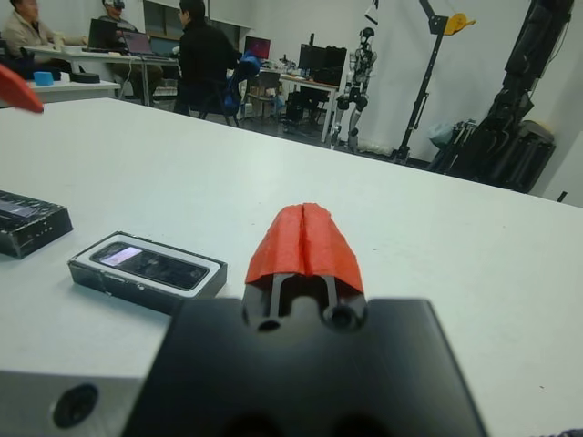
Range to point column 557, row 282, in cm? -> 32.1 centimetres
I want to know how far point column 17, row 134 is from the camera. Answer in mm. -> 436 millimetres
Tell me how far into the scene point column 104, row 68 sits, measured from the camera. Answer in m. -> 2.607 metres
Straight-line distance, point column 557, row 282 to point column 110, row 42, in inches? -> 139.8 inches
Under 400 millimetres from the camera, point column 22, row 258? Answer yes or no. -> Yes
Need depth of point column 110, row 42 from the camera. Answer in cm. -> 249.8 centimetres
